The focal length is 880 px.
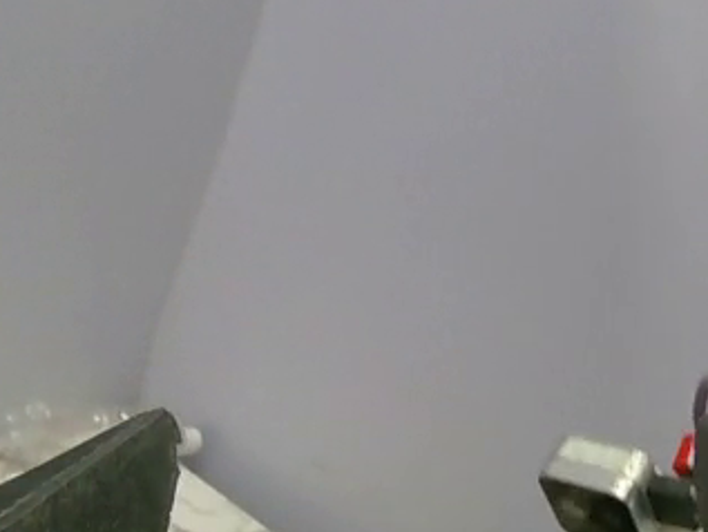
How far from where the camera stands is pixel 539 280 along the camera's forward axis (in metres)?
0.808

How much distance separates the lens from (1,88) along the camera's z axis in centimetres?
74.4

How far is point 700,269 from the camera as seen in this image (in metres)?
0.727

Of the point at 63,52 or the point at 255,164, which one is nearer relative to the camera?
the point at 63,52

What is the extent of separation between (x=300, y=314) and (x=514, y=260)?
255mm

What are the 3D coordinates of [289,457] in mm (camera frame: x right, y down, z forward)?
(-70, 212, 975)

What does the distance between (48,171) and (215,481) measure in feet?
1.347

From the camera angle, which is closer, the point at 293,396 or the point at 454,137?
the point at 454,137

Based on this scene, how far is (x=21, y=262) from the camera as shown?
849 mm

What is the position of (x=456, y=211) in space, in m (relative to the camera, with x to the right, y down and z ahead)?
(0.101, -0.053, 0.849)

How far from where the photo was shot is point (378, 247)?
0.898m

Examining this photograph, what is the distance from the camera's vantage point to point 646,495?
32.2cm

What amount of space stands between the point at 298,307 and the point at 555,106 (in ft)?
1.145

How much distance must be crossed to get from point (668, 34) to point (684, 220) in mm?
159

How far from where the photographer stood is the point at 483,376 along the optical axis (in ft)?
2.769

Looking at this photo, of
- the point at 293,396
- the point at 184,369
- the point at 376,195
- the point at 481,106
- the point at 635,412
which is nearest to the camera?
the point at 635,412

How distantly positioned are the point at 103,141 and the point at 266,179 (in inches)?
7.01

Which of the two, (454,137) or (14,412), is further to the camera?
(14,412)

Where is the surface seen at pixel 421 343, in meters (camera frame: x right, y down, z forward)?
(0.069, 0.078, 0.879)

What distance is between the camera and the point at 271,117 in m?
0.957

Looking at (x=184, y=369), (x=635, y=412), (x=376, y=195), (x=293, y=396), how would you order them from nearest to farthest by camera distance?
(x=635, y=412) < (x=376, y=195) < (x=293, y=396) < (x=184, y=369)

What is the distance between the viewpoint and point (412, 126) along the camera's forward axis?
0.869m

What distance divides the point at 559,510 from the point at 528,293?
18.99 inches
